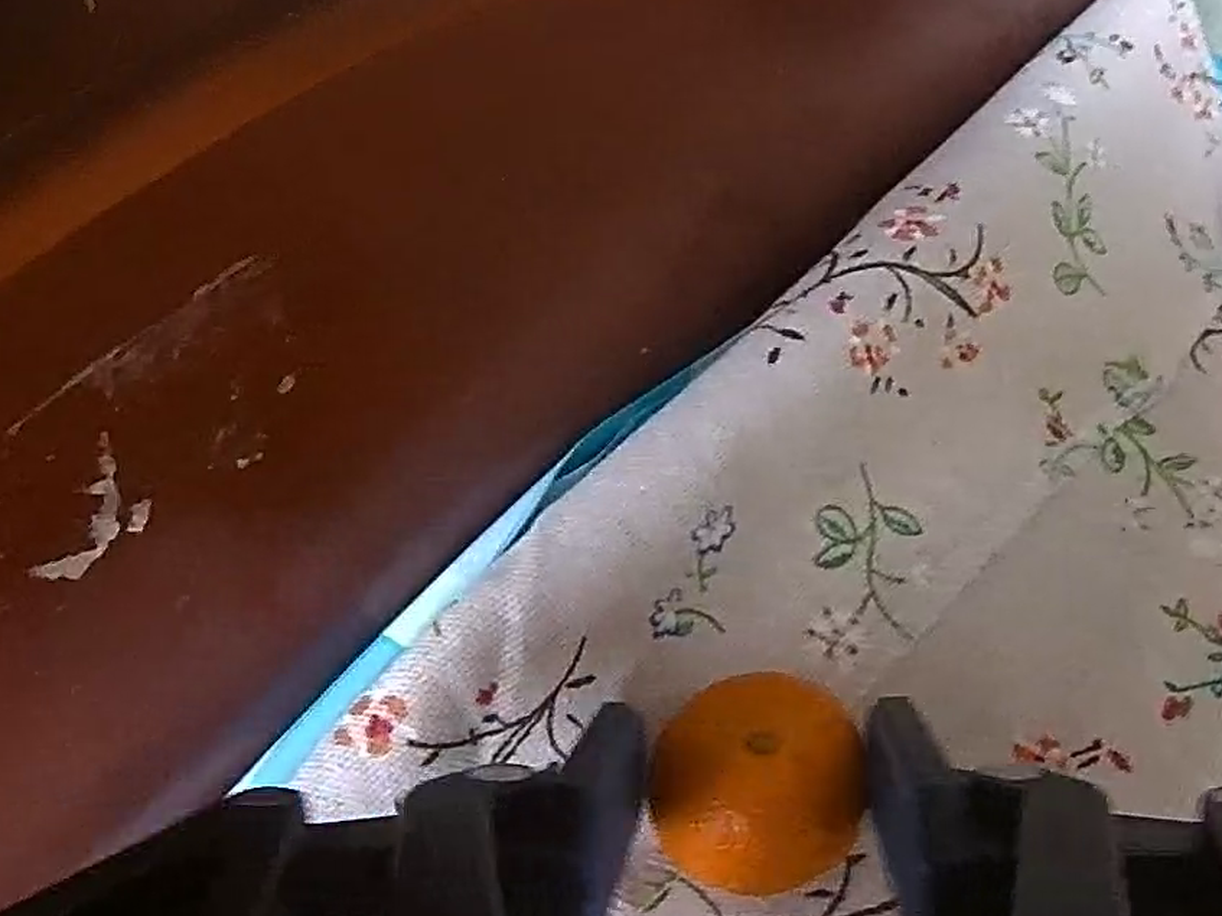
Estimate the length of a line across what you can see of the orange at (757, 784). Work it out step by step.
Real size ≈ 3.3 cm
Opposite edges: (757, 672), (757, 895)
Size in the image = 895 - 672 = 223 px
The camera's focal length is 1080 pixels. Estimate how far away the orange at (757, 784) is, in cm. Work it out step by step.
Distance = focal length · real size / size in the image = 1080 · 3.3 / 223 = 16.0 cm
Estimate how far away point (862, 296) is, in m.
0.189
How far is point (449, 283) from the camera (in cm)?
12.6
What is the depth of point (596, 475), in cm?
16.6
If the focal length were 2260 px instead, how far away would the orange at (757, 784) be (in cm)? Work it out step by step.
Distance = focal length · real size / size in the image = 2260 · 3.3 / 223 = 33.4 cm
